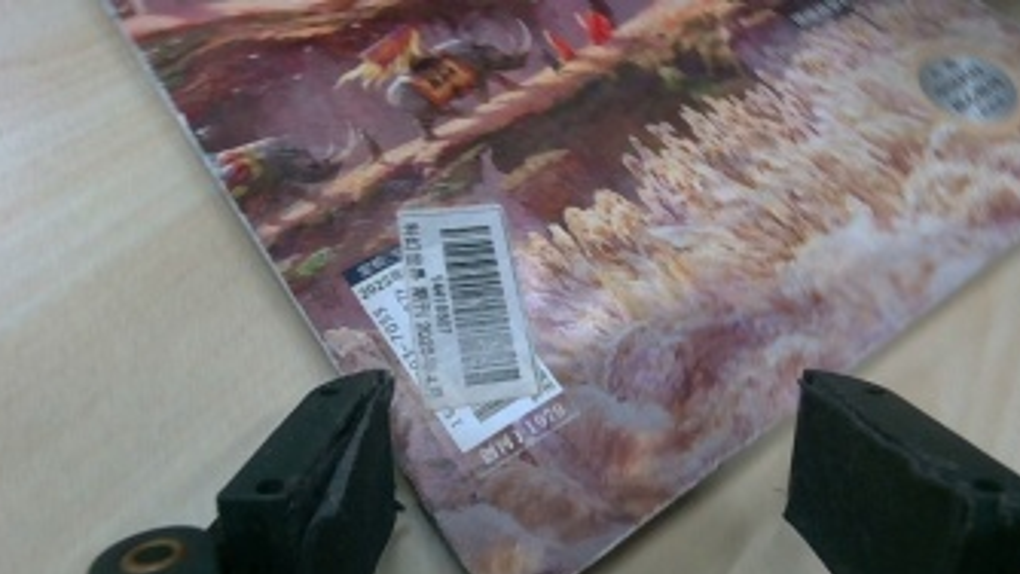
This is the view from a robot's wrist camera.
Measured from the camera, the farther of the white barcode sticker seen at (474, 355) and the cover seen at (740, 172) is the cover.
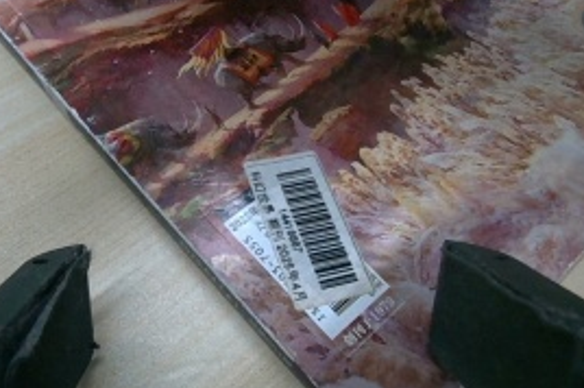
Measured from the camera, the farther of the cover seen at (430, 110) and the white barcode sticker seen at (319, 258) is the cover.
